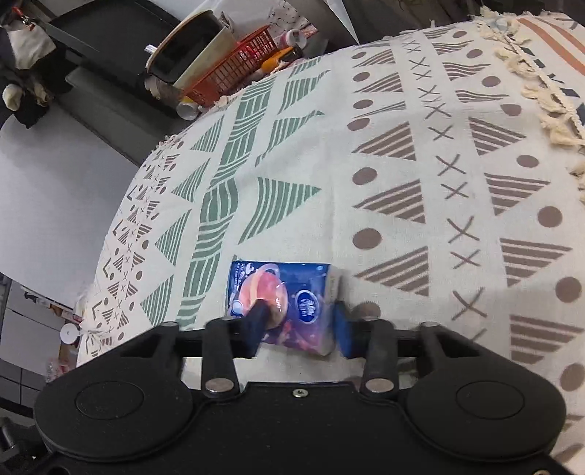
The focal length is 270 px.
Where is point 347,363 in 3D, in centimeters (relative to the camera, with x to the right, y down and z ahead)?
(2.5, 6.5, 13.4)

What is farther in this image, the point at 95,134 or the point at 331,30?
the point at 95,134

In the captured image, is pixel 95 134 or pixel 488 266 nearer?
pixel 488 266

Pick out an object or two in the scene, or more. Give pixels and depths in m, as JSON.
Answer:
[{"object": "small blue tissue pack", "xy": [282, 303], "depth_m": 0.133}]

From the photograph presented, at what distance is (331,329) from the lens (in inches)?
5.38

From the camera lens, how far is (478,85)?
0.158 metres

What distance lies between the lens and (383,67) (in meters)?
0.218

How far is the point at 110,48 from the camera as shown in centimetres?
39.2

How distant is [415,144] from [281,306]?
138 mm

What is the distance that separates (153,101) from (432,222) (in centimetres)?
68.6

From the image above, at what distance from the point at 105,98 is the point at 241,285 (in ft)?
2.202

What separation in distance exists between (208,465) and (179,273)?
0.254 metres

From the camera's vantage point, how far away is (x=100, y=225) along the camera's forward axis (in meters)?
1.139

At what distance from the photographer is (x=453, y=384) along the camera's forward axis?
5.1 cm

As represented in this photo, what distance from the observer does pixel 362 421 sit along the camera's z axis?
4.6 centimetres

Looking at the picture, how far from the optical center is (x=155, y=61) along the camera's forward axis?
333 mm

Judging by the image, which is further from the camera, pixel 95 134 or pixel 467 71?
pixel 95 134

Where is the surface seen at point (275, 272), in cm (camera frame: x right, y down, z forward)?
(-1.3, 1.6, 13.7)
